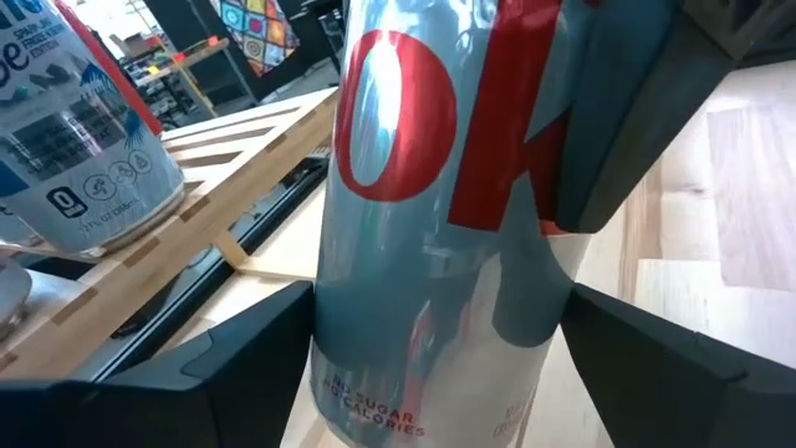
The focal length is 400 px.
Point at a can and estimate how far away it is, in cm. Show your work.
Location: (445, 268)
Edges: (325, 213), (554, 229)
Apparent span = √((554 − 325)² + (229 − 213)²) = 230 px
Real span ≈ 4.8 cm
Distance from the camera = focal length × real span / apparent span = 400 × 4.8 / 230 = 8.3 cm
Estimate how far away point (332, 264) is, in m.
0.09
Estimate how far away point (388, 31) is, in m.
0.07
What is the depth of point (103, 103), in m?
0.15
